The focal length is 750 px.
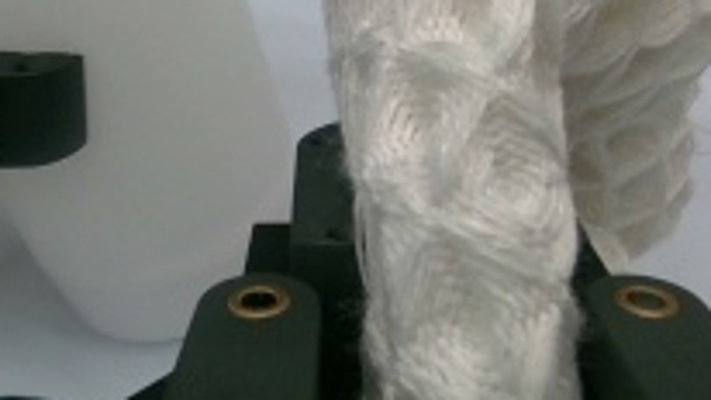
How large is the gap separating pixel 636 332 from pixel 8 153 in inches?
4.96

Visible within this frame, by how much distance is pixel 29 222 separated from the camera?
0.189 metres

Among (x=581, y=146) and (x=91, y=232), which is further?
(x=91, y=232)

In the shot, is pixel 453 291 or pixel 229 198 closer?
pixel 453 291

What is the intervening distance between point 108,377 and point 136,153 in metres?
0.078

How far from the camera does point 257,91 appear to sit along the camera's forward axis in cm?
19.4

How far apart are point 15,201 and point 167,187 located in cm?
3.8

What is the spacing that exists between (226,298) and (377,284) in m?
0.016

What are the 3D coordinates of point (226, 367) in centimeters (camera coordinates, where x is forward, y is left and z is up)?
(6.6, 1.1, -1.4)

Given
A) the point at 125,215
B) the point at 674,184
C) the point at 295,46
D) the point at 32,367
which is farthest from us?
the point at 295,46

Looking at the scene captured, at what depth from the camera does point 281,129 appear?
21.3cm

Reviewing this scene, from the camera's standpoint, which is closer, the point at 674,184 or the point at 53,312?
the point at 674,184

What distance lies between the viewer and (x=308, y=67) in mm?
305

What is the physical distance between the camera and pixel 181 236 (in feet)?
0.639

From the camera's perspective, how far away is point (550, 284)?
68 millimetres

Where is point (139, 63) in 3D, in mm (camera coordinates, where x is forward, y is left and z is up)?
(162, 47, 30)

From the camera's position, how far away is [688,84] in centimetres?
11.0

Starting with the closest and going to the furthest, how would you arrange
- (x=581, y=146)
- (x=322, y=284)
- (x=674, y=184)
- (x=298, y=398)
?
1. (x=298, y=398)
2. (x=322, y=284)
3. (x=581, y=146)
4. (x=674, y=184)

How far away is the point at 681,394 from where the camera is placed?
63 mm

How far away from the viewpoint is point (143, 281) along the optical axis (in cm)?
20.0

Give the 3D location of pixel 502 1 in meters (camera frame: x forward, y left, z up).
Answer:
(0.070, -0.014, 0.019)

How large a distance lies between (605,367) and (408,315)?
1.9 cm
